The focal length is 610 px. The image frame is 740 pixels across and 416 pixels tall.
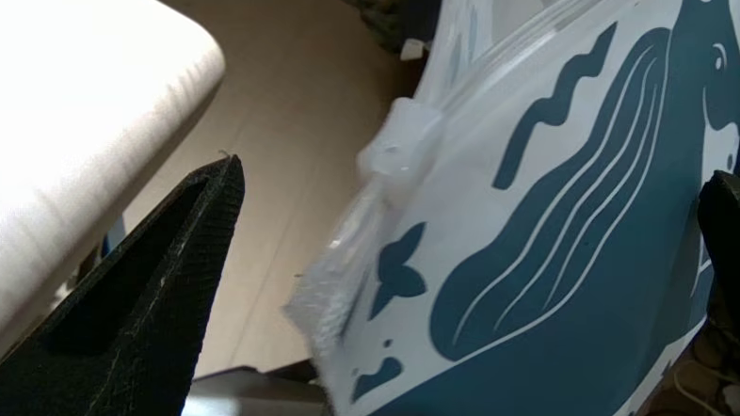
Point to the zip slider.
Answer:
(400, 136)

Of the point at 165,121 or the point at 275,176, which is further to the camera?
the point at 275,176

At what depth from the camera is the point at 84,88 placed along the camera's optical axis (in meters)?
0.415

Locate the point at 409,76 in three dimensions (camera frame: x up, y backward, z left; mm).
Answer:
(402, -1866, -123)

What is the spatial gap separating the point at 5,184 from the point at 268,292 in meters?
0.882

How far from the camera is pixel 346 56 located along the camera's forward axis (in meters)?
1.796

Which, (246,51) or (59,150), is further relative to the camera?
(246,51)

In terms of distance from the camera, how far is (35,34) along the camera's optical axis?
0.420 metres

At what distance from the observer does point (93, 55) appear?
0.434 metres

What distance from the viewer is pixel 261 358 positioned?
112.9 centimetres

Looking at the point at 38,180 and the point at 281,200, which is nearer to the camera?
the point at 38,180

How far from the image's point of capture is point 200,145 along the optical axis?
1350mm

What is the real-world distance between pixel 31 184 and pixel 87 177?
0.102 ft

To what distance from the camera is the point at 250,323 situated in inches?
45.67

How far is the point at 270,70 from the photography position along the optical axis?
5.270 ft

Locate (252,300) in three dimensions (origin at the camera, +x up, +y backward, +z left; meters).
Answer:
(-0.177, -1.191, 0.220)

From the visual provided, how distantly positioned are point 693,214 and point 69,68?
1.351 ft

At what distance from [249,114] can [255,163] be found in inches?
6.07
